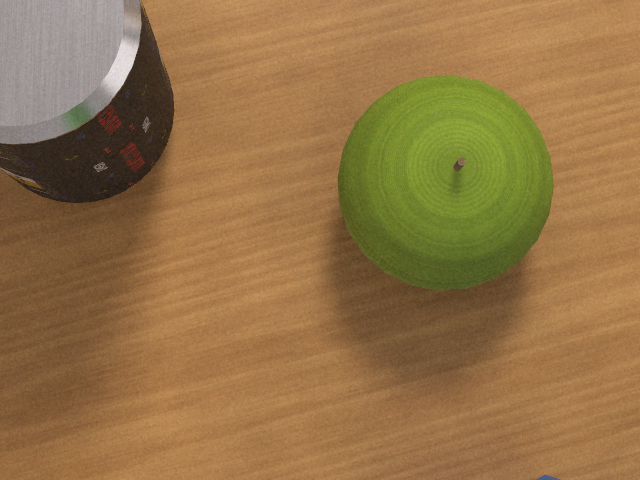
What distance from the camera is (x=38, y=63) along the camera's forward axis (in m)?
0.358

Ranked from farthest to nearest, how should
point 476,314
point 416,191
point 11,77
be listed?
point 476,314 → point 416,191 → point 11,77

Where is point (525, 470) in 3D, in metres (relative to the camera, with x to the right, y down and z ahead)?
(0.071, 0.079, 0.471)

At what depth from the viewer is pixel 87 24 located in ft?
1.180

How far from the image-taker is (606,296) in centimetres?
47.9

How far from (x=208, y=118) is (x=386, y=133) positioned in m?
0.083

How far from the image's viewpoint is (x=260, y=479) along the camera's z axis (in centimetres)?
46.8

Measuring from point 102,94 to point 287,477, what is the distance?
0.168 m

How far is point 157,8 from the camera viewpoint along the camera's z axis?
48.5cm

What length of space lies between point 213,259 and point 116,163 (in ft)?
0.210

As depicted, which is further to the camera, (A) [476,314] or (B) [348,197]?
(A) [476,314]

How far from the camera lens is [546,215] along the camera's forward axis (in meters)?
0.438

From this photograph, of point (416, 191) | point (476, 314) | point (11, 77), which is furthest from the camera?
point (476, 314)

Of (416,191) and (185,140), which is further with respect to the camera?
(185,140)

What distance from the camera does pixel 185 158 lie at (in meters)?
0.480

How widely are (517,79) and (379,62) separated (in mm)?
49

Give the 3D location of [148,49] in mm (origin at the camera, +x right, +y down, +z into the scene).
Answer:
(-48, -53, 384)

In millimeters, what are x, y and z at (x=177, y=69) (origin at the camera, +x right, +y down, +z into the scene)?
(-50, -60, 483)

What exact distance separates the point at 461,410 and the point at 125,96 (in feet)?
0.568

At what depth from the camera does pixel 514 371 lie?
0.475m

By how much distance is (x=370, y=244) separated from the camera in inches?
17.09

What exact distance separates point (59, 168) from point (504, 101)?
0.139m

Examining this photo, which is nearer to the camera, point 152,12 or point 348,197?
point 348,197
